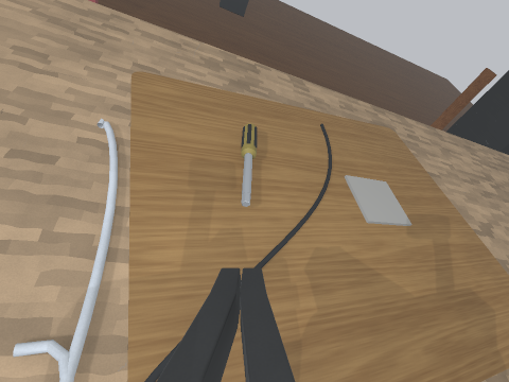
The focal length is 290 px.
**Question:** In the gripper frame, what is the left/right and up/down move toward the point at (360, 324)? Report lengths in inches. Digits only. Use signs: + is right and down.
**Answer:** [3.2, 3.4]

**Question:** What is the remaining forward travel for the fingers to reach the tile? Report lengths in inches. Digits only.
**Answer:** 8.1

**Question:** I need the approach-axis distance from the fingertips to the screwdriver. Report lengths in inches. Digits only.
**Answer:** 6.7

